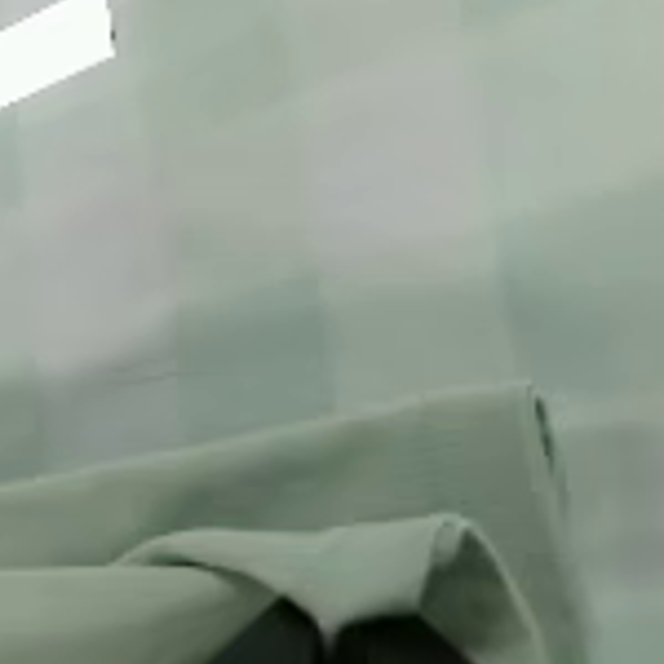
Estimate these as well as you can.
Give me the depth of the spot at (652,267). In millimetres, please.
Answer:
about 198 millimetres
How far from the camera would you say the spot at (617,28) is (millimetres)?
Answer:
about 207 millimetres
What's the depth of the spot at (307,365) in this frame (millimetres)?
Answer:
about 231 millimetres
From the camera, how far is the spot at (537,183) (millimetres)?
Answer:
about 211 millimetres
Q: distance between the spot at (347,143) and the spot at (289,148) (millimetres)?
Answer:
about 15 millimetres
